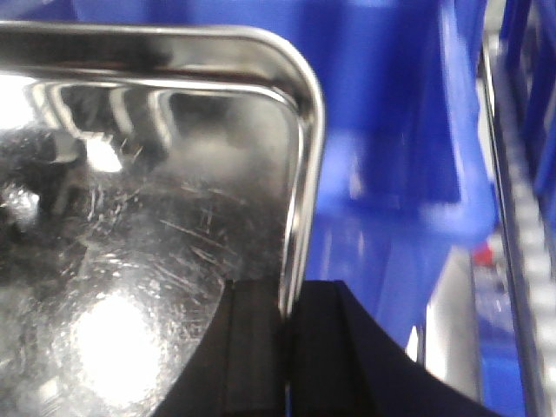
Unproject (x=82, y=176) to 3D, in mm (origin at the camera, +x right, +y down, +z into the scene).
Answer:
(-84, -7, 186)

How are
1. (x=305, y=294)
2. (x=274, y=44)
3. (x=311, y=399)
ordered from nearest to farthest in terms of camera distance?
(x=311, y=399) → (x=305, y=294) → (x=274, y=44)

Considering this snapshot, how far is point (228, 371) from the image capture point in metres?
0.081

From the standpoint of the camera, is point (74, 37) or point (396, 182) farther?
point (396, 182)

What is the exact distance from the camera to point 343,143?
0.525 meters

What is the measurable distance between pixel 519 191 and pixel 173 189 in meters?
0.429

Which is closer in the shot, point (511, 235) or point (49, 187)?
point (49, 187)

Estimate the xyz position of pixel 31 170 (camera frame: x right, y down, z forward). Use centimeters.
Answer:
(-10.9, -1.0, 19.1)

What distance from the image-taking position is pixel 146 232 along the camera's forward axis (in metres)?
0.170

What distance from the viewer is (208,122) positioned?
7.00 inches

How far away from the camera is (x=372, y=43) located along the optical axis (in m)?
0.471

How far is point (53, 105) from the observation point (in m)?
0.193

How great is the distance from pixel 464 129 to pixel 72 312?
0.207m

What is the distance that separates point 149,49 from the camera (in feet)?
0.572

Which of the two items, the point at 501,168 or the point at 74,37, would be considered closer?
the point at 74,37

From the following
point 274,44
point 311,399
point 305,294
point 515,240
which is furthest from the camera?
point 515,240

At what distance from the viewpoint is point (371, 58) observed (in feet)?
1.583

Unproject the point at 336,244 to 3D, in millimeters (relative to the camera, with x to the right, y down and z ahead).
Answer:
(30, 27, 223)

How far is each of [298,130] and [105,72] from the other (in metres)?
0.089

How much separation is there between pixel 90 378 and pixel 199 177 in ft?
0.267

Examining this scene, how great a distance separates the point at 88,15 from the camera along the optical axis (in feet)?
1.679

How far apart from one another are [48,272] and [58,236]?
0.59 inches
